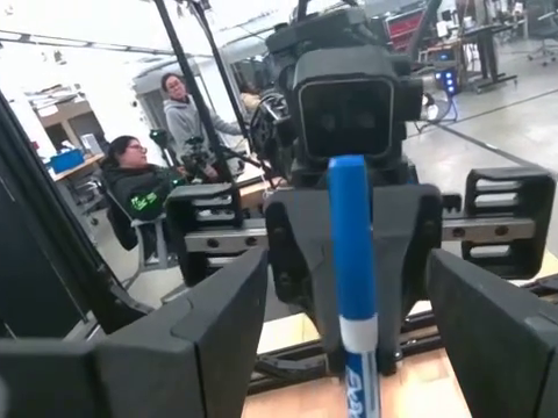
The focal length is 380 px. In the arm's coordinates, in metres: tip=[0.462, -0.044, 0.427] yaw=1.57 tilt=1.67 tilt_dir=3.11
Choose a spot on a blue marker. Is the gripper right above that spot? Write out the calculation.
Blue marker: at (350, 221)
Spot straight below the gripper: (349, 270)
Error right in the picture ≈ 0.004 m
Error up in the picture ≈ 0.001 m
Picture right, in the arm's axes = (cos(yaw), sin(yaw)) = (cos(1.57), sin(1.57)) = (0.001, 1.000)
Picture up, in the arm's axes = (-sin(yaw), cos(yaw)) = (-1.000, 0.001)
Move = error right × picture right + error up × picture up = 0.004 × (0.001, 1.000) + 0.001 × (-1.000, 0.001) = (-0.001, 0.004) m
New position = tip + move = (0.462, -0.044) + (-0.001, 0.004) = (0.461, -0.040) m
Length of the move = √((-0.001)² + 0.004²) = 0.004 m
Lined up (within 0.02 m)? 0.004 < 0.02, so yes
